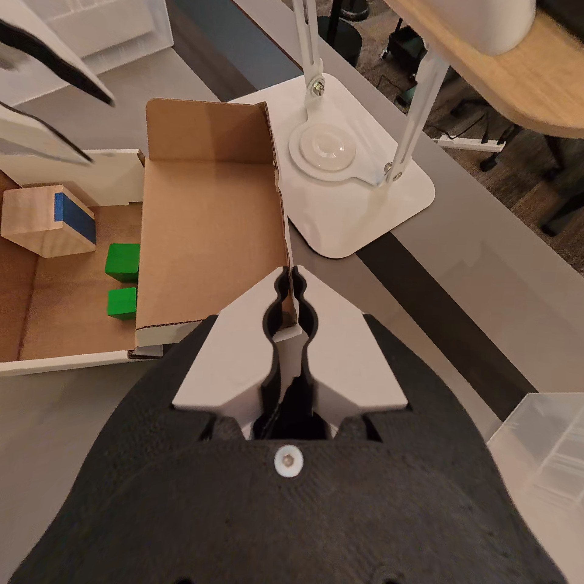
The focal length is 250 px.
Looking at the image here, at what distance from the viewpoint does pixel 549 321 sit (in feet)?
0.794

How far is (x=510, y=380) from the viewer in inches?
8.69

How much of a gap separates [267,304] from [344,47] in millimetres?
1942

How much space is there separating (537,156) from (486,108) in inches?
16.45

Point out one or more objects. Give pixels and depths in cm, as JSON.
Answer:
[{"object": "mailer box", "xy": [79, 316], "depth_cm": 19.9}, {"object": "translucent plastic bin", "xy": [537, 467], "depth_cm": 15.5}, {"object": "bigger green cube", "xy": [123, 262], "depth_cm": 19.1}, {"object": "smaller green cube", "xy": [121, 305], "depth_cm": 18.5}, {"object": "grey table", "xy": [426, 316], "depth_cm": 23.1}]

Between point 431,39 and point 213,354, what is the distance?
16.1 centimetres

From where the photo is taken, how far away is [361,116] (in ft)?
0.969

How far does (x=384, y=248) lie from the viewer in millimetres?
249

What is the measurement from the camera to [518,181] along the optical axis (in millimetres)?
1338

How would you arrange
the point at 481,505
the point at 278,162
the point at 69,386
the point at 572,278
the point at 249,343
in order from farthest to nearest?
the point at 572,278 → the point at 69,386 → the point at 278,162 → the point at 249,343 → the point at 481,505

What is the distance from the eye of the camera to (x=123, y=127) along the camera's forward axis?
0.853ft

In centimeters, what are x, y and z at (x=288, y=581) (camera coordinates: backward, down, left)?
(-3.6, 4.3, 0.1)

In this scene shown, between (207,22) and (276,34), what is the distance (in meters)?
0.091

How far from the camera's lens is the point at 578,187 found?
4.503ft

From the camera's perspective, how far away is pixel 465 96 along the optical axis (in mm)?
1504

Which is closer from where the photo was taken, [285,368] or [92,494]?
[92,494]

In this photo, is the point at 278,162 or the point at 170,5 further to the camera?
the point at 170,5

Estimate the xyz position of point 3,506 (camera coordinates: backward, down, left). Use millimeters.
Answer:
(-160, 140, 189)
